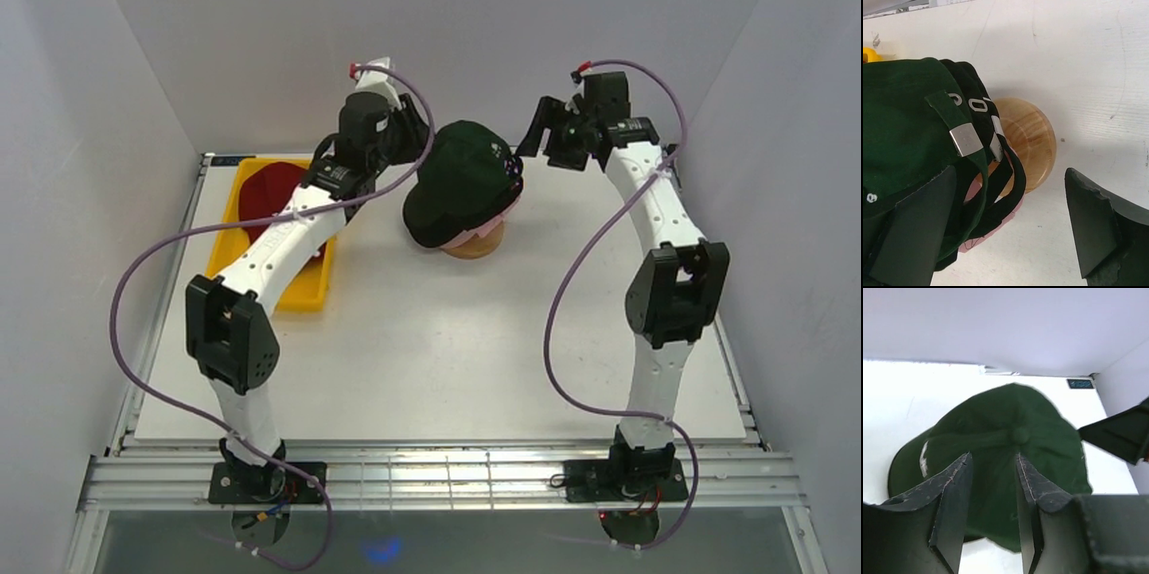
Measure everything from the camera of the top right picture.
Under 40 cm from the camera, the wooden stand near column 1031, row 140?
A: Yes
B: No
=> A
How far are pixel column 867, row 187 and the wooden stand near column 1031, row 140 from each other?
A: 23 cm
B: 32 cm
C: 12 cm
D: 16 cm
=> A
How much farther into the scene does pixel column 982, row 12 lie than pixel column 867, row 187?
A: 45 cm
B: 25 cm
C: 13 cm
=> B
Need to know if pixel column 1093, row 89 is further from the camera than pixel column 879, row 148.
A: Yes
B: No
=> A
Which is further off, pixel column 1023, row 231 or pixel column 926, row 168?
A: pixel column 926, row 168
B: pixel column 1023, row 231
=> B
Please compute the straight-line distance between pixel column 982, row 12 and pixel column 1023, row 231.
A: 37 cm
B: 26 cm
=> A
